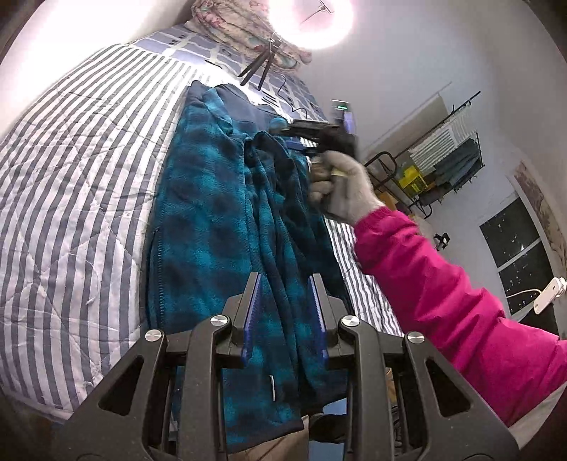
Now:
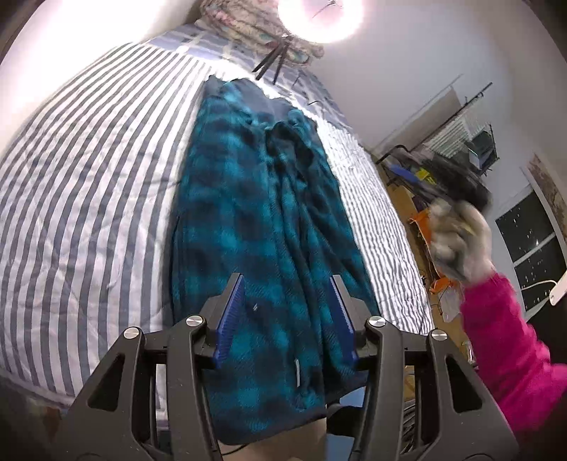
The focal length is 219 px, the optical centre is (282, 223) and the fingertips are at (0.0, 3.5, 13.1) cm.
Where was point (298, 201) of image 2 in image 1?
[275, 215]
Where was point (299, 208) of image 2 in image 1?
[276, 223]
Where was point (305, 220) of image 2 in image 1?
[282, 235]
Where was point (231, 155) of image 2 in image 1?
[209, 168]
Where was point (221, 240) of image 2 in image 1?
[196, 257]
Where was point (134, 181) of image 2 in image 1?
[112, 194]
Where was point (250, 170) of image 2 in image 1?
[228, 183]
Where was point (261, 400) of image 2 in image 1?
[237, 415]
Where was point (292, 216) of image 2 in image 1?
[268, 231]
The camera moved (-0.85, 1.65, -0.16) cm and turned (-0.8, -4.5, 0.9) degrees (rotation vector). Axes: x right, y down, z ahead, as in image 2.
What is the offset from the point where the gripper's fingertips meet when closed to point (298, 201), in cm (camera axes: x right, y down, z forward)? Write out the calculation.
Same point in image 1: (275, 215)
Lens distortion: small
With the camera's turn undone = (275, 215) rotated by (0.8, 4.5, -0.9) degrees = (292, 212)
Shift in y = 212 - 201 = 11 px
Pixels from centre = 212 - 223 = -11 px
Depth = (focal length * move down - pixels from centre * move ahead) / shift = (219 * 1.65 - (-11) * (-0.16)) / 11 = (361.35 - 1.76) / 11 = 359.59 / 11 = 32.7 cm
Right of the camera = (x - centre x) * depth / focal length = (298 - 282) * 32.7 / 219 = 2.4 cm
Down from the camera = (y - centre y) * depth / focal length = (201 - 223) * 32.7 / 219 = -3.3 cm
From the fingertips = (right, down, depth) - fingertips = (2.4, -3.3, 32.7) - (0.0, 3.5, 13.1) = (2.4, -6.8, 19.6) cm
Between the fingers? no
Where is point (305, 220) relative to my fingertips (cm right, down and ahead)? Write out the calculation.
Same point in image 1: (282, 235)
Lens distortion: small
With the camera's turn undone = (282, 235) rotated by (0.8, 4.5, -0.9) degrees = (299, 232)
Shift in y = 232 - 220 = 12 px
Pixels from centre = 232 - 223 = 9 px
Depth = (focal length * move down - pixels from centre * move ahead) / shift = (219 * 1.65 - 9 * (-0.16)) / 12 = (361.35 - (-1.44)) / 12 = 362.79 / 12 = 30.2 cm
Right of the camera = (x - centre x) * depth / focal length = (305 - 282) * 30.2 / 219 = 3.2 cm
Down from the camera = (y - centre y) * depth / focal length = (220 - 223) * 30.2 / 219 = -0.4 cm
From the fingertips = (right, down, depth) - fingertips = (3.2, -0.4, 30.2) - (0.0, 3.5, 13.1) = (3.2, -3.9, 17.1) cm
Between the fingers? no
